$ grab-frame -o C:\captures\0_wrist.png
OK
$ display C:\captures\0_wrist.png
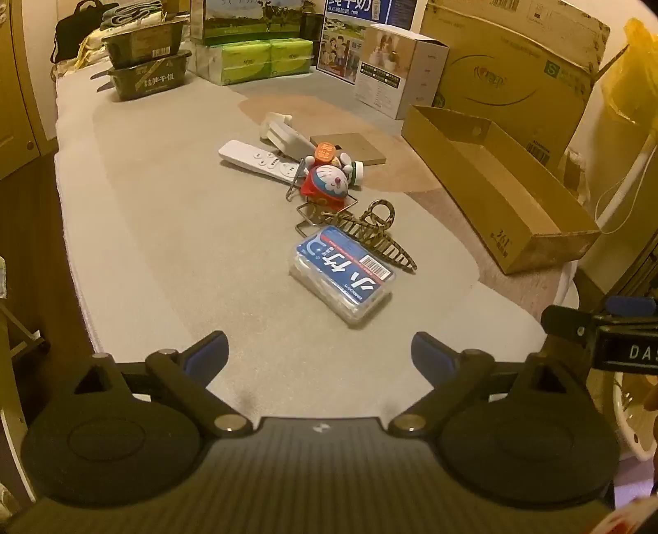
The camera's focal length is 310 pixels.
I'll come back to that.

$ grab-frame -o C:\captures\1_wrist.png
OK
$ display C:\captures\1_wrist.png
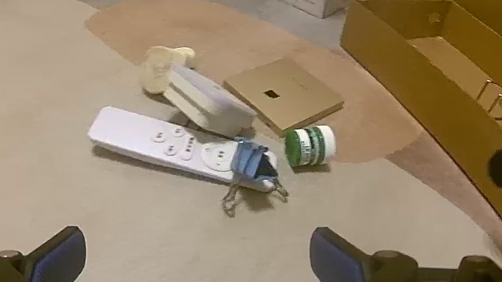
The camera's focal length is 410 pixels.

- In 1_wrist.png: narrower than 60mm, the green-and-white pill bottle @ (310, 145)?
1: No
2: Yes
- 2
